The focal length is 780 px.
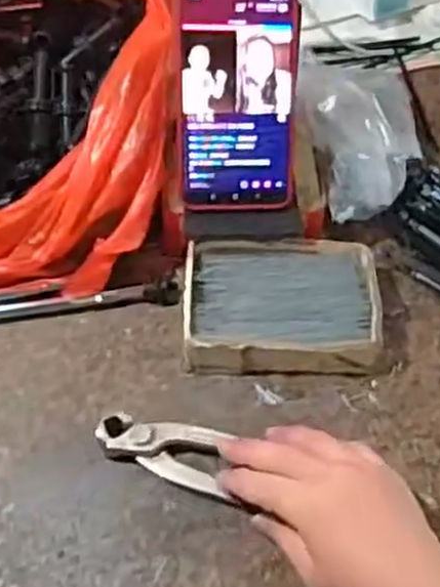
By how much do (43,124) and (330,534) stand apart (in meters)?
0.336

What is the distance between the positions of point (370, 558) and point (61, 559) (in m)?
0.175

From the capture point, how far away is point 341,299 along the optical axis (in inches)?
21.62

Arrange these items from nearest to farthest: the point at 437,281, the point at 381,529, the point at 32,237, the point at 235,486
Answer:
the point at 381,529, the point at 235,486, the point at 32,237, the point at 437,281

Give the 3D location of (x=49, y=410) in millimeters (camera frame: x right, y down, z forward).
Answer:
(-106, 71, 525)

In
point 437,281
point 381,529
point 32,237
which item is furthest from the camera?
point 437,281

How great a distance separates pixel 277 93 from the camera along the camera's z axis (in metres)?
0.501

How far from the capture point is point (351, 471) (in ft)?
1.426

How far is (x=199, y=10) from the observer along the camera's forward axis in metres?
0.478

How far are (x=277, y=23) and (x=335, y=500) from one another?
0.287m

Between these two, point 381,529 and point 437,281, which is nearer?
point 381,529

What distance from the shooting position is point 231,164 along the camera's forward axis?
523 mm

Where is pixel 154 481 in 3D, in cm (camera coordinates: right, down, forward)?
(-3.7, 10.9, 49.4)

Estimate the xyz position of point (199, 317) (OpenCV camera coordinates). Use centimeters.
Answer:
(-1.3, 1.4, 53.1)

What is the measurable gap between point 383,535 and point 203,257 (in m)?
0.225

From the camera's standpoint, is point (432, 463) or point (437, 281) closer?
point (432, 463)

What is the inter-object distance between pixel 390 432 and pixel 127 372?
175 millimetres

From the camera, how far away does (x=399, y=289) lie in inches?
22.62

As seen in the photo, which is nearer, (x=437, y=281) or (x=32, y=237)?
(x=32, y=237)

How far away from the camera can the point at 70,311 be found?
558 millimetres

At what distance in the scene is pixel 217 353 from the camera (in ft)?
1.665

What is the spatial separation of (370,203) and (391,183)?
25mm

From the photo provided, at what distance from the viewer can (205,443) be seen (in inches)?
19.33
